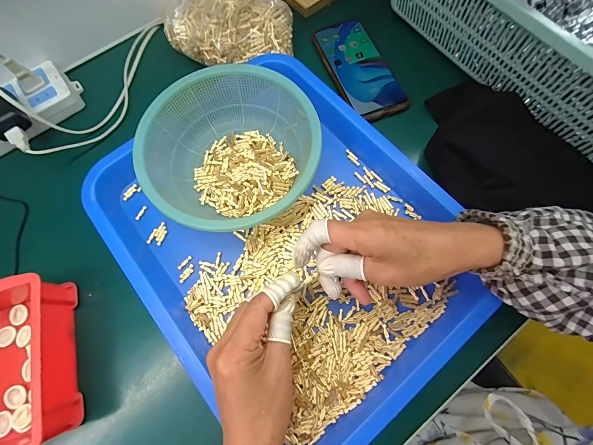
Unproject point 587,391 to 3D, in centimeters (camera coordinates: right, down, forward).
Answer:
(88.5, 51.3, 86.5)

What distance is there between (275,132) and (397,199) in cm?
16.9

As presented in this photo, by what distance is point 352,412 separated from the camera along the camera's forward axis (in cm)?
25.7

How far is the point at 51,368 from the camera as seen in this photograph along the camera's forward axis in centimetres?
25.4

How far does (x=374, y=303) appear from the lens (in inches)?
11.46

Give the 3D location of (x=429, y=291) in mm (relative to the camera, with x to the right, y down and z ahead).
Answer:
(138, 72, 295)

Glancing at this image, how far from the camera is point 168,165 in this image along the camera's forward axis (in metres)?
0.329

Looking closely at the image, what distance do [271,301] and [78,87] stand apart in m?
0.424

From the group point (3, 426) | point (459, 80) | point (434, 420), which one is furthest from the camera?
point (459, 80)

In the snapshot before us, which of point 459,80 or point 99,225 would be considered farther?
point 459,80

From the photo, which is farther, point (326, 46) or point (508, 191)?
point (326, 46)

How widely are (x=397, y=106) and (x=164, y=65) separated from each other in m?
0.344

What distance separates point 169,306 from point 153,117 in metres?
0.201

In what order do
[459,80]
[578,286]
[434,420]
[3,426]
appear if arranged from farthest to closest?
[459,80] > [434,420] > [3,426] > [578,286]

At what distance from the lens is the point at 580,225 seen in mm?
232

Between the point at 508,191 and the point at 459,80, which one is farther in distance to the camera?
the point at 459,80

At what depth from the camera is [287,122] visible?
34.1 centimetres

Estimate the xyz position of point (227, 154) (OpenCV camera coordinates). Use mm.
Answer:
(-84, -82, 344)

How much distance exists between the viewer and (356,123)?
1.080 ft

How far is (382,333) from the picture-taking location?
28.2 centimetres

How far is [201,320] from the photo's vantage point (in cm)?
28.8

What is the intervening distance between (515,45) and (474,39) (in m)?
0.049

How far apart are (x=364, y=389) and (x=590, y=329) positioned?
0.659 ft
